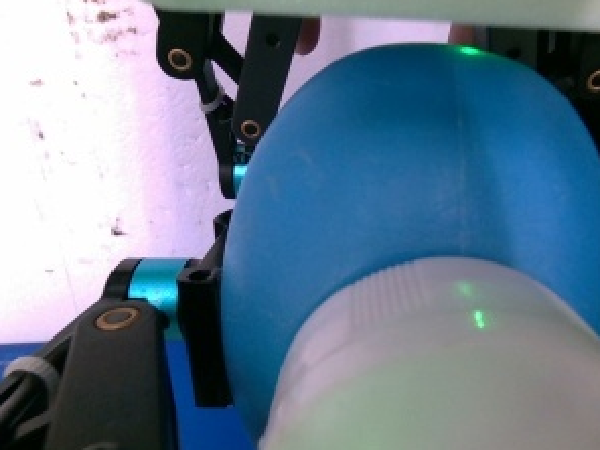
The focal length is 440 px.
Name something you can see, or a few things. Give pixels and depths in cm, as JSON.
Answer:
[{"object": "blue bottle", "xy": [420, 171], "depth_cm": 7.6}]

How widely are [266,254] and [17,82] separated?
10.97 inches

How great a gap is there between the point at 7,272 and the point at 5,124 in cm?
10.3

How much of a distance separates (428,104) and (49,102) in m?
0.282

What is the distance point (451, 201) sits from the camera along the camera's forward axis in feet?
0.246

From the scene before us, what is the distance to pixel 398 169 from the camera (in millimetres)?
77

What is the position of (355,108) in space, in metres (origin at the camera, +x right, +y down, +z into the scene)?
(0.011, -0.022, 0.082)

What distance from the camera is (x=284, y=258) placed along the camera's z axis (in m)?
0.083

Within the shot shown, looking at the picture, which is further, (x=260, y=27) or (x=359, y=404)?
(x=260, y=27)

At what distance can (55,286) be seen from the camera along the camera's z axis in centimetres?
32.8

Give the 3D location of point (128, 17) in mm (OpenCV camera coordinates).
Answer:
(-101, -124, 273)

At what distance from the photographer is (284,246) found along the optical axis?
0.272ft

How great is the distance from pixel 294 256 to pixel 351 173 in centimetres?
1.8

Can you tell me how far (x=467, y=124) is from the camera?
0.255ft

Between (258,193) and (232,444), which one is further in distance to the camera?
(232,444)

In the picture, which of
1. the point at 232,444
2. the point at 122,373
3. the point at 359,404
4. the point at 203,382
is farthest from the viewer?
the point at 232,444

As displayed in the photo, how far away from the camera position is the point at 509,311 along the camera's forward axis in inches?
2.29

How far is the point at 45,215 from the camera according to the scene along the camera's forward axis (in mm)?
313
